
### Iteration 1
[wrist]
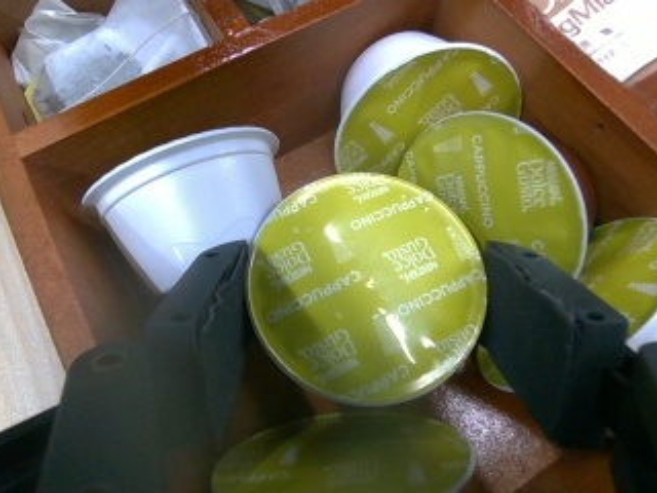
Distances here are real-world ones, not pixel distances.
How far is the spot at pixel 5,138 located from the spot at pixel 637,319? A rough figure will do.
Approximately 5 inches.

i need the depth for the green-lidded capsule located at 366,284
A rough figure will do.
Approximately 3 inches.


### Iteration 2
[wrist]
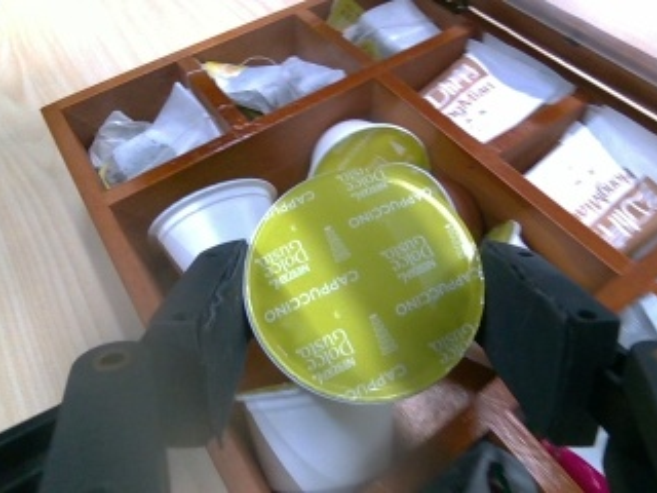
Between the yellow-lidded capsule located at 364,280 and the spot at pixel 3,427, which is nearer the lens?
The yellow-lidded capsule located at 364,280.


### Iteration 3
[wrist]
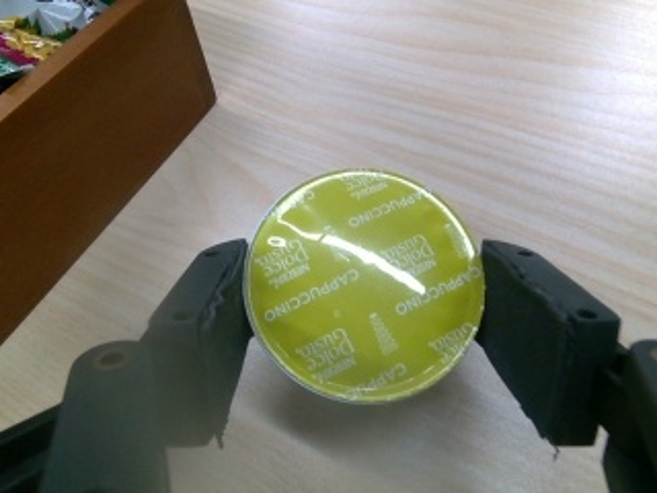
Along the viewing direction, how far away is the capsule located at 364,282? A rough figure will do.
Approximately 3 inches.


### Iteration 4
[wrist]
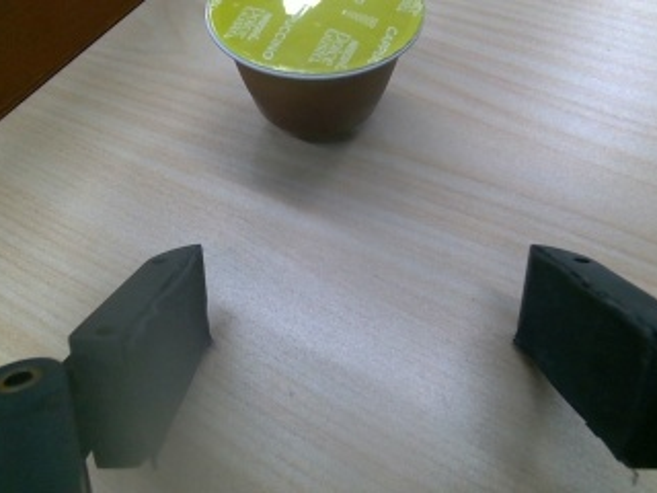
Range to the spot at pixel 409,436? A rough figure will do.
Approximately 4 inches.

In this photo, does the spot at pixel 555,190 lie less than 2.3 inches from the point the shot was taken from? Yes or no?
No.

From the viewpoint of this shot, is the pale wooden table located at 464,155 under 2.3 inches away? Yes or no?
No.

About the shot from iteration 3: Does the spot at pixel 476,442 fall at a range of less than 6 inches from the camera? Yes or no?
Yes.

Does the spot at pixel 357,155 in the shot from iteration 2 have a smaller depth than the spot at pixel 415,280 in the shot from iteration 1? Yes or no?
No.

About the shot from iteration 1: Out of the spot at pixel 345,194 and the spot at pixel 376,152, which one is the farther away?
The spot at pixel 376,152.

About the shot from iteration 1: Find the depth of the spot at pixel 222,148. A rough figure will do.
Approximately 4 inches.

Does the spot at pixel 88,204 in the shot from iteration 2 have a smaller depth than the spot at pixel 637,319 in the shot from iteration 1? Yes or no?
No.

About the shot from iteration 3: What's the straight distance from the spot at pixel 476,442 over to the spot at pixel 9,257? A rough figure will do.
Approximately 5 inches.

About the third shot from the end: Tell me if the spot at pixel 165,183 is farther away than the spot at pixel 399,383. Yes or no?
Yes.

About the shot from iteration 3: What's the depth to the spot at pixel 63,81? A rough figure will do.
Approximately 5 inches.

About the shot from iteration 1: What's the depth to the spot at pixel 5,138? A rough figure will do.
Approximately 4 inches.

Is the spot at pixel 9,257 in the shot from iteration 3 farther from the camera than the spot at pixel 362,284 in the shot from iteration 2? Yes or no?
Yes.

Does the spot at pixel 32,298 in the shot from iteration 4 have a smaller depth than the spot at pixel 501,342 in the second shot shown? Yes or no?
No.

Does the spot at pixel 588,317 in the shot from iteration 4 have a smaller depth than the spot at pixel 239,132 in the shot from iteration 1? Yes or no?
Yes.

